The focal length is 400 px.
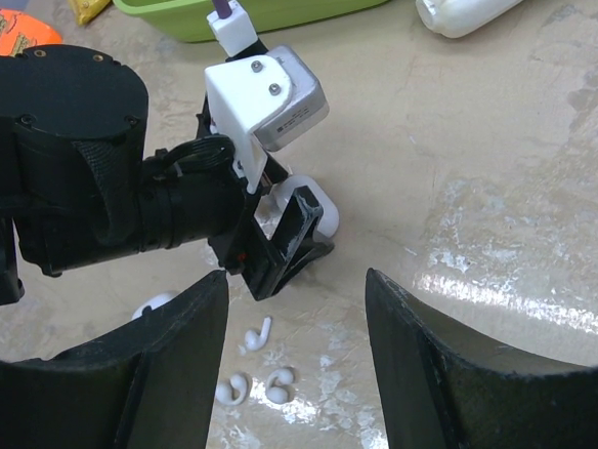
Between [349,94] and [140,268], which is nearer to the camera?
[349,94]

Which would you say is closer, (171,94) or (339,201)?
(339,201)

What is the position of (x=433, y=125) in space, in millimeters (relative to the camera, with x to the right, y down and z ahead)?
(116, -85, 347)

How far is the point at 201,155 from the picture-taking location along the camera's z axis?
24.3cm

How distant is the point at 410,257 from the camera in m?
0.322

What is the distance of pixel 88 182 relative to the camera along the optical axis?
171mm

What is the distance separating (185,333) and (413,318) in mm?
53

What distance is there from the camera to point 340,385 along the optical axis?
0.313 m

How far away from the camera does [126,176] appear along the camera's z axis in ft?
0.591

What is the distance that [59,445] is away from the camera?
51mm

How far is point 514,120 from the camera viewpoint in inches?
12.73

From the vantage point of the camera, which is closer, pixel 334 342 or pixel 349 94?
pixel 334 342

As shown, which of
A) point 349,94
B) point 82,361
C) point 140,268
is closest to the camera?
point 82,361

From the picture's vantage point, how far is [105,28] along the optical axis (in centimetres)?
56.5

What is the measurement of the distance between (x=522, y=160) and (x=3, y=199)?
0.335 meters

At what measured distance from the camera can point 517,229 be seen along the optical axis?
11.79 inches

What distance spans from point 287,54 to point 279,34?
26.6 centimetres

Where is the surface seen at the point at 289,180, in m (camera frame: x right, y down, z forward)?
(-0.009, -0.039, 0.364)

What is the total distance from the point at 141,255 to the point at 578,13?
0.455m

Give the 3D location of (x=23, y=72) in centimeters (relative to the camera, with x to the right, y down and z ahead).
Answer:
(-10.6, -5.8, 15.3)

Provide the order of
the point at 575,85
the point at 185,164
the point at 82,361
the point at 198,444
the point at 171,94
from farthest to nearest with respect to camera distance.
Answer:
the point at 171,94 → the point at 575,85 → the point at 185,164 → the point at 198,444 → the point at 82,361

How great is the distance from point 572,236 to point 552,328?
0.222 feet

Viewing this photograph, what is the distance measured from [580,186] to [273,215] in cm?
23.8
